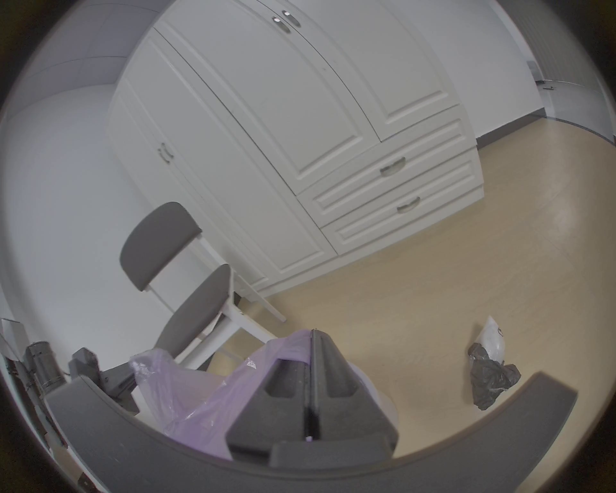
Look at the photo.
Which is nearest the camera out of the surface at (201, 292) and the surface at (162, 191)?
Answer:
the surface at (201, 292)
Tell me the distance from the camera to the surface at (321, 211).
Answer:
71 centimeters
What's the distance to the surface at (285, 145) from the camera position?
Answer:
58 centimeters
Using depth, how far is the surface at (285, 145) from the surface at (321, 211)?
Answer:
31 centimeters
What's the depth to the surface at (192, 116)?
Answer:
52 centimeters
